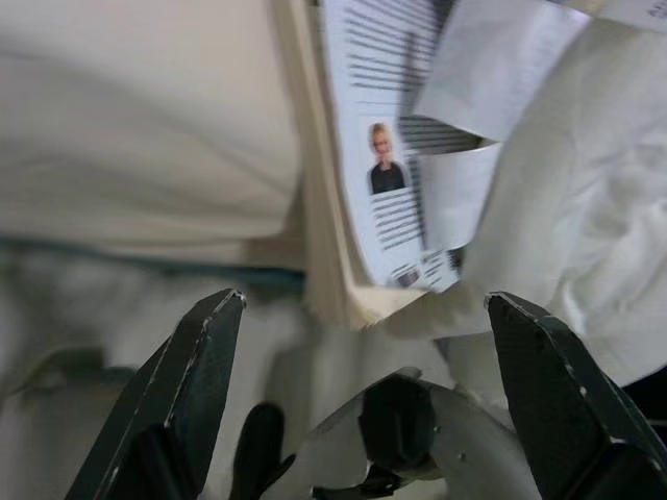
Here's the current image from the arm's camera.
- range offset pixel [470, 48] behind pixel [233, 294]: 9.0 centimeters
- farther of pixel [288, 91] and pixel [643, 473]: pixel [288, 91]
- pixel [224, 136] distance from lens: 17.7 centimeters
- 3D distance between pixel [411, 151] and pixel [470, 48]: 5.3 centimeters
- distance to pixel [411, 151] minus distance to pixel [208, 427]: 13.2 centimeters
- straight-line distance pixel [224, 136] to pixel [643, 473]: 16.7 centimeters
